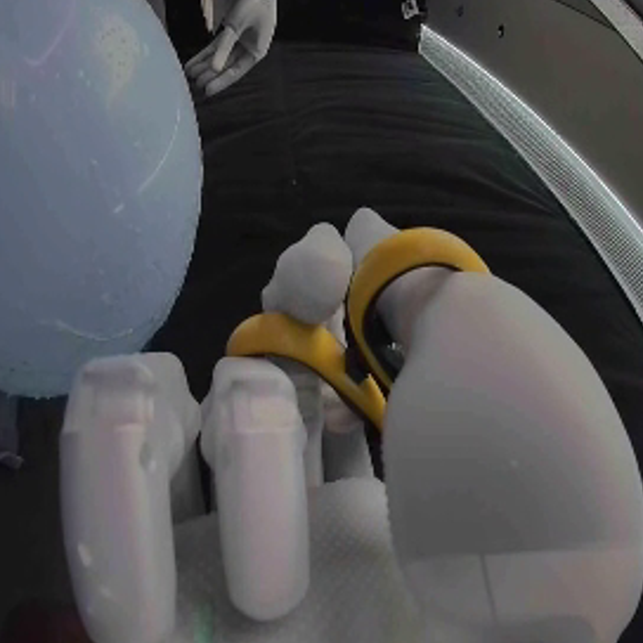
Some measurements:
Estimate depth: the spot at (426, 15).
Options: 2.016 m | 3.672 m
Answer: 2.016 m
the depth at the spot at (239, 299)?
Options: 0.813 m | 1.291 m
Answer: 0.813 m
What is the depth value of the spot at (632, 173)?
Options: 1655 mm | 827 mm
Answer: 827 mm
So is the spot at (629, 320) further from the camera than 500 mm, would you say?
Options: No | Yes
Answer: Yes
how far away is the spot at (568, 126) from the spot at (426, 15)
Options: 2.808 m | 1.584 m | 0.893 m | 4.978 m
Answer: 1.584 m
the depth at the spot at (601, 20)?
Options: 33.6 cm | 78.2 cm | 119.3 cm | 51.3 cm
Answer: 78.2 cm
